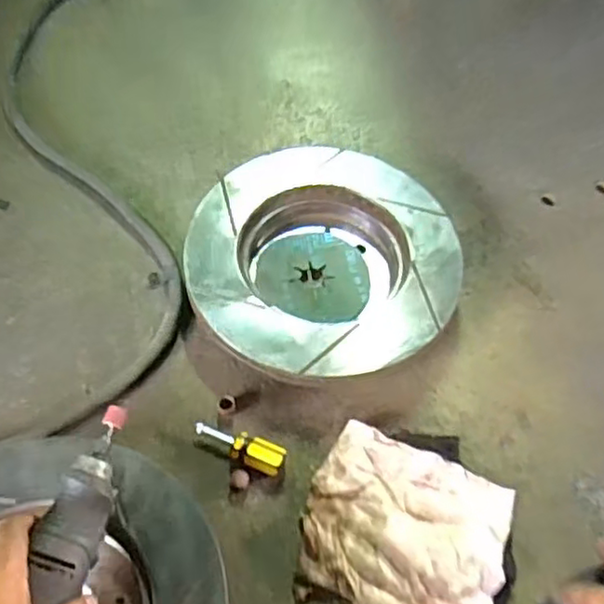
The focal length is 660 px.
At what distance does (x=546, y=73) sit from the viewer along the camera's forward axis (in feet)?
2.739

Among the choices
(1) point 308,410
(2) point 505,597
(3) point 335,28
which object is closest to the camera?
(2) point 505,597

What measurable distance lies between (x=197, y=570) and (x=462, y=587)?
0.197m

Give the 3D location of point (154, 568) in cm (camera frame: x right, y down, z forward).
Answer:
(-10.3, 18.6, 46.0)

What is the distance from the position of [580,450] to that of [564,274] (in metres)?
0.187

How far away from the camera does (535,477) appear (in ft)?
1.811

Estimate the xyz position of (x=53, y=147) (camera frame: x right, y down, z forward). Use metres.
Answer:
(-0.271, -0.169, 0.728)

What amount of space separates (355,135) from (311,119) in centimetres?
5.6

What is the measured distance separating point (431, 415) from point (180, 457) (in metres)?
0.220

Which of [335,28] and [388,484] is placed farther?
[335,28]

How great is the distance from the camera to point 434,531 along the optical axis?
0.512 metres

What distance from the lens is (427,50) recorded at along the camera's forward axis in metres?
0.846

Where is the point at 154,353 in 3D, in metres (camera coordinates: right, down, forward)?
(-0.133, 0.046, 0.599)

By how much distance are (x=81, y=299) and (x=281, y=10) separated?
490 mm

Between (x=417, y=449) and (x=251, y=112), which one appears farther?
(x=251, y=112)

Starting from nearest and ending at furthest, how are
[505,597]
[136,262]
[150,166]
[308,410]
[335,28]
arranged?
[505,597] < [308,410] < [136,262] < [150,166] < [335,28]

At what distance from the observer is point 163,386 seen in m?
0.582

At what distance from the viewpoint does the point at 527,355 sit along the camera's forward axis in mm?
613

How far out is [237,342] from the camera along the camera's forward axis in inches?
21.92

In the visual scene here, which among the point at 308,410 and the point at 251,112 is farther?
the point at 251,112

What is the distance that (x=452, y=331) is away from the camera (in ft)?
2.040

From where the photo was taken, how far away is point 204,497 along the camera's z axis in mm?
531

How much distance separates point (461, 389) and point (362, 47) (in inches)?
18.92
